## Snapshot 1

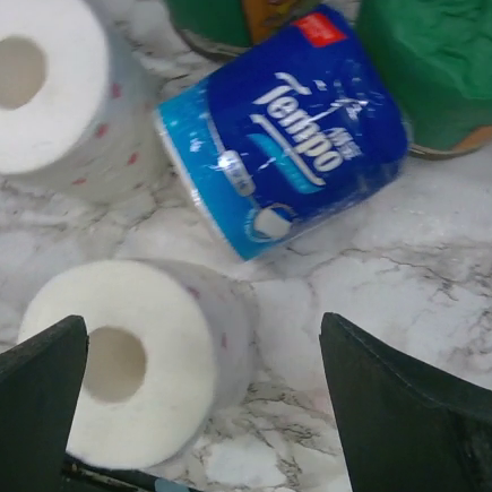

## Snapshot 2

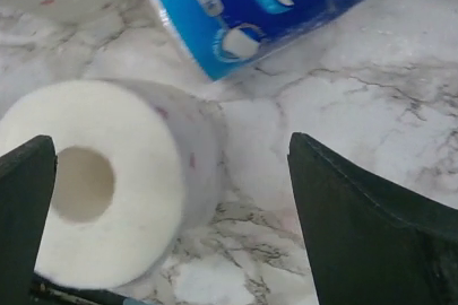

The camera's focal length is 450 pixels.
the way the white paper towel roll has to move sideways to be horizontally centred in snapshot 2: right.
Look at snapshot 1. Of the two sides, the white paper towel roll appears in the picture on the left.
